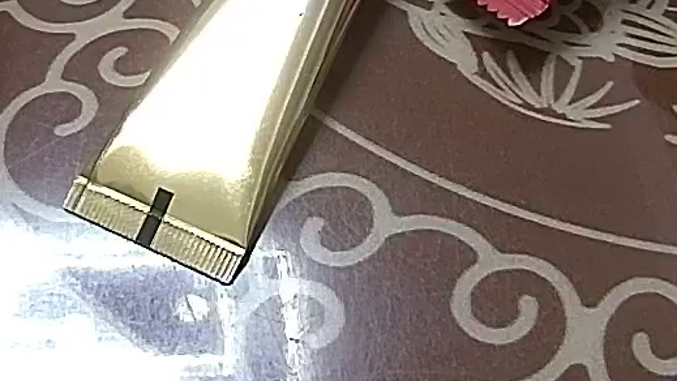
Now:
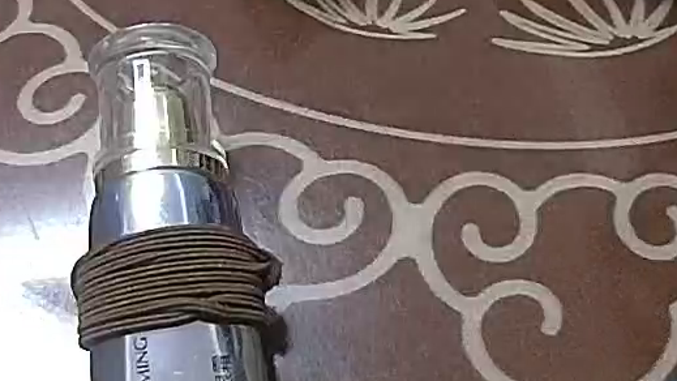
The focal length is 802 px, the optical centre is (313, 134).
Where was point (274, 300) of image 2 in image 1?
out of view
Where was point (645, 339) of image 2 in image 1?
out of view
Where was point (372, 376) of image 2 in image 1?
out of view
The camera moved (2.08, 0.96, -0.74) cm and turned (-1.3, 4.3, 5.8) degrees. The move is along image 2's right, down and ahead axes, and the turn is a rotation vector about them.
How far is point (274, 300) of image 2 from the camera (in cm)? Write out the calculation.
Same point in image 1: out of view, so can't triangulate
Depth by eye ≈ 12.5 cm
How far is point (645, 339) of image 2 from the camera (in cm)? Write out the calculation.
Same point in image 1: out of view, so can't triangulate
Depth by eye ≈ 12.0 cm
